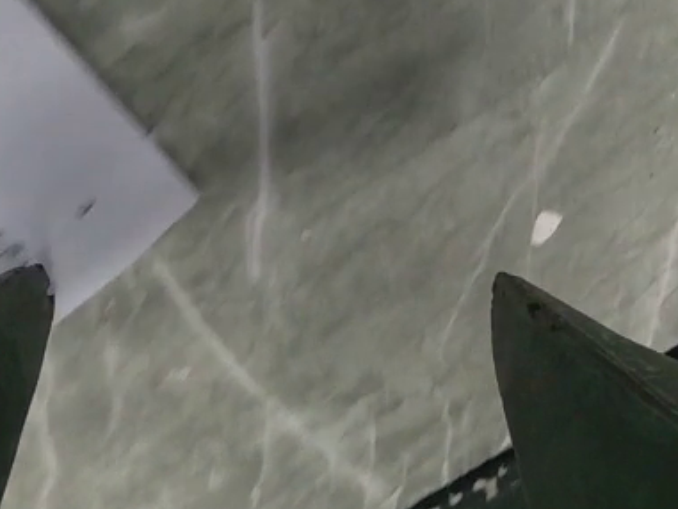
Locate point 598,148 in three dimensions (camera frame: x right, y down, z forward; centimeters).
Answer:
(6.8, -2.8, 20.4)

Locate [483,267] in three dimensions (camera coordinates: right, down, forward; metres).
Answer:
(0.038, 0.003, 0.209)

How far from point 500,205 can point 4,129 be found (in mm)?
121

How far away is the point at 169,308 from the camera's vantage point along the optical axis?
17.8 cm

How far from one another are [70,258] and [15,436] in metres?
0.04

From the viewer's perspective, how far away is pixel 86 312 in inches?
6.70

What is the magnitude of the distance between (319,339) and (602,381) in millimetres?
108

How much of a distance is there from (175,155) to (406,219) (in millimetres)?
61

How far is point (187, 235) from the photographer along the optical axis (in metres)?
0.17

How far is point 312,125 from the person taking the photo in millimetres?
169

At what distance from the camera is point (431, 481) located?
243 millimetres

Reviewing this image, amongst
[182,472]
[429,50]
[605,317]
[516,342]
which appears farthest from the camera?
[605,317]

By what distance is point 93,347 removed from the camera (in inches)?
6.90

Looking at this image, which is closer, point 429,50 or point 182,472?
point 429,50

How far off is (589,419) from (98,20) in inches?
4.28

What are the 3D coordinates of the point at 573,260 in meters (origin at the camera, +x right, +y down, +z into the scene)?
(0.066, 0.001, 0.220)

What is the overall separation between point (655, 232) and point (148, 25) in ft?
0.52

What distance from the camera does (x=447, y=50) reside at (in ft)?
0.57

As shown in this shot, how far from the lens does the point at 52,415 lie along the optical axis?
18.0 centimetres

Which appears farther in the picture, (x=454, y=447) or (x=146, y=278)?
(x=454, y=447)

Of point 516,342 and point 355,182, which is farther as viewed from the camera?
point 355,182

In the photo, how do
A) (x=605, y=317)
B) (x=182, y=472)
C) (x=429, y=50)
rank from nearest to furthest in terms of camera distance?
(x=429, y=50) < (x=182, y=472) < (x=605, y=317)

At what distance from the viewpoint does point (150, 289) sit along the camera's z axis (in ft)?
0.57
